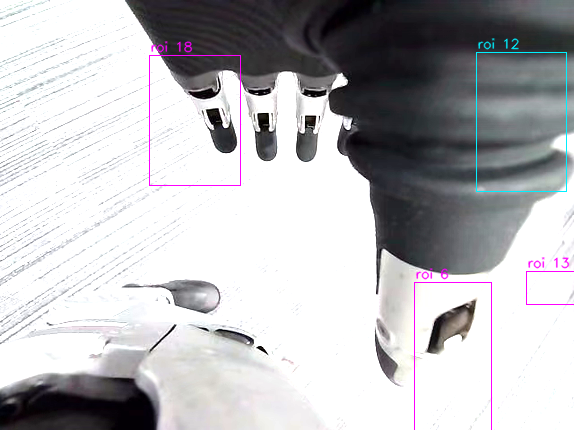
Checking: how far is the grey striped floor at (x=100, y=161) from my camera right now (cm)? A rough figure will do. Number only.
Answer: 52
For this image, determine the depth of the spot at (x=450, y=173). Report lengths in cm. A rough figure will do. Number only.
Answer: 5
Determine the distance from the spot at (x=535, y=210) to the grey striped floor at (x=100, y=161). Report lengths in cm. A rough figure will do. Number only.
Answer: 115
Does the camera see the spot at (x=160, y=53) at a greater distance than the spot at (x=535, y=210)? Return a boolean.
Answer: False
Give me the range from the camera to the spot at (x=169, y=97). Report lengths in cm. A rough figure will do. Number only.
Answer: 57
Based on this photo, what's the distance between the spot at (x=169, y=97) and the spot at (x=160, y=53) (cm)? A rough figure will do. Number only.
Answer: 57
